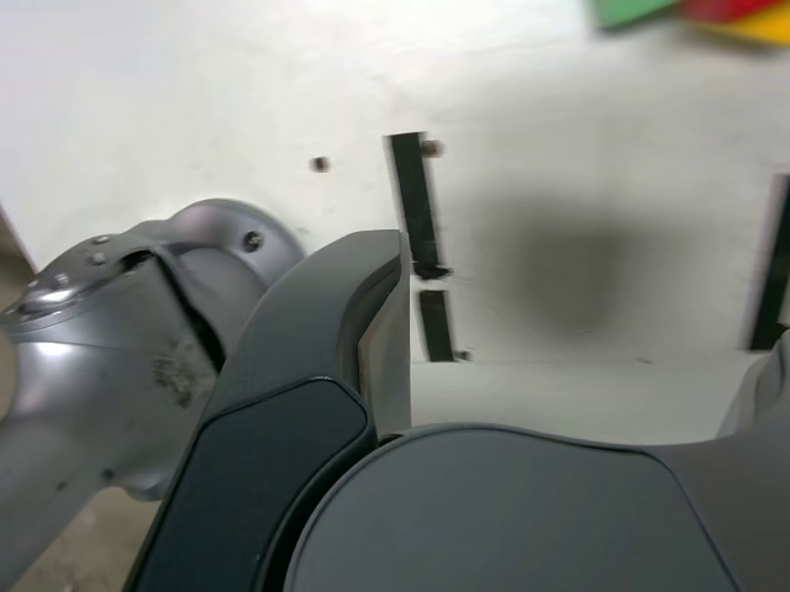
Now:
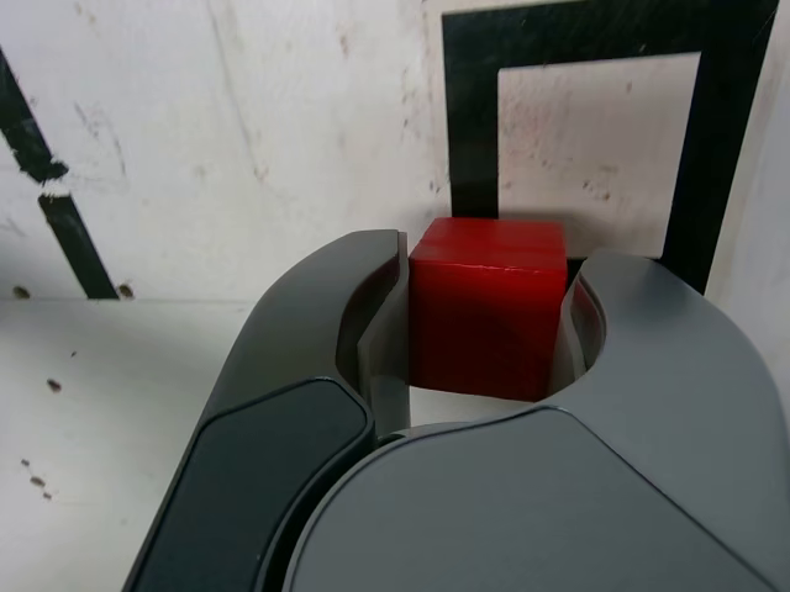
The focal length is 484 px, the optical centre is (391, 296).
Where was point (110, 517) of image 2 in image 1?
hidden
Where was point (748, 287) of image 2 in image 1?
out of view
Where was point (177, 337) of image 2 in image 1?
[498, 391]
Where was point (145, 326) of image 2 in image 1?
[471, 383]
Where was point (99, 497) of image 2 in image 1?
hidden
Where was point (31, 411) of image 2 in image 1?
hidden
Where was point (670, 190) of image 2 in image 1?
out of view
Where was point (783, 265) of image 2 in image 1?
out of view
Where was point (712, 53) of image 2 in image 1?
out of view
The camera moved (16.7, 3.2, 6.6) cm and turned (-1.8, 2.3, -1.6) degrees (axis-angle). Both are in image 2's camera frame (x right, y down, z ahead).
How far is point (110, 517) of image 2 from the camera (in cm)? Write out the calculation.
In image 1: hidden, so can't triangulate
Depth by eye ≈ 36.0 cm
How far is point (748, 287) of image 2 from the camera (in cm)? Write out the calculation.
In image 1: out of view, so can't triangulate
Depth by eye ≈ 18.0 cm
